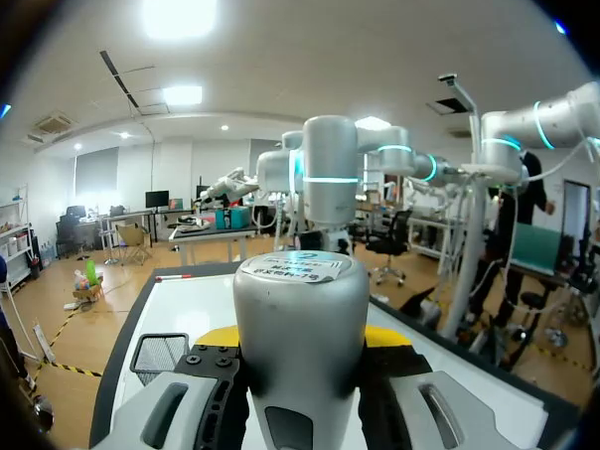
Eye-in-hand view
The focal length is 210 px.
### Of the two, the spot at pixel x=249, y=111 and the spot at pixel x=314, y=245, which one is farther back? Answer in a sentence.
That's the spot at pixel x=249, y=111.

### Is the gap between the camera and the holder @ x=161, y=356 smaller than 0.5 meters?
Yes.

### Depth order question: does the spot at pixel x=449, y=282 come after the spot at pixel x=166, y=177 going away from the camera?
No.

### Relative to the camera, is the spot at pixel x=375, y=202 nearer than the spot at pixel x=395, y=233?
No.

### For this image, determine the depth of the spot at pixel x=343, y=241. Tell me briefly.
0.37 meters.

